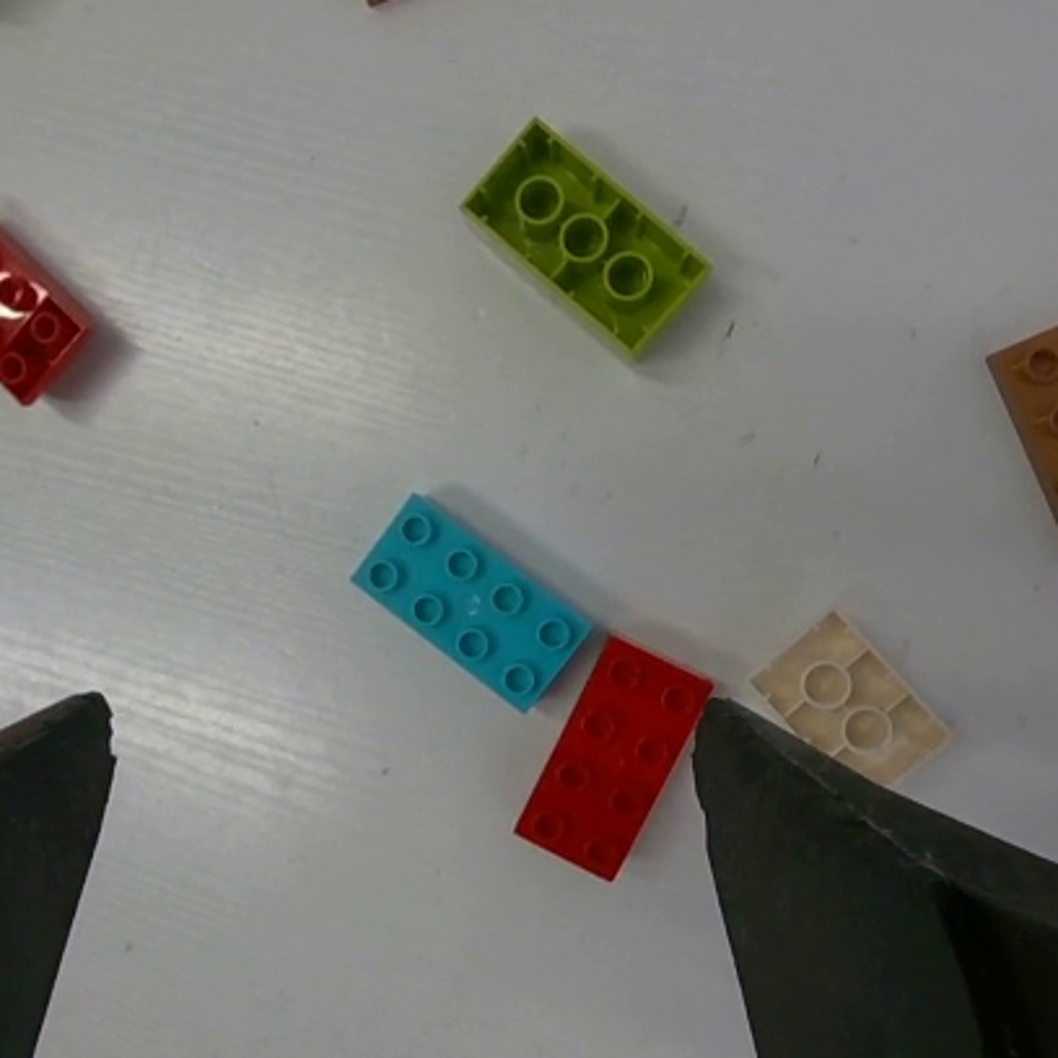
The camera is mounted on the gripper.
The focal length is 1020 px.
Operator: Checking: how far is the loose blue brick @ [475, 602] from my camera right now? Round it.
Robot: 29 centimeters
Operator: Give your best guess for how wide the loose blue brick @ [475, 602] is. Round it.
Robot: 3 centimeters
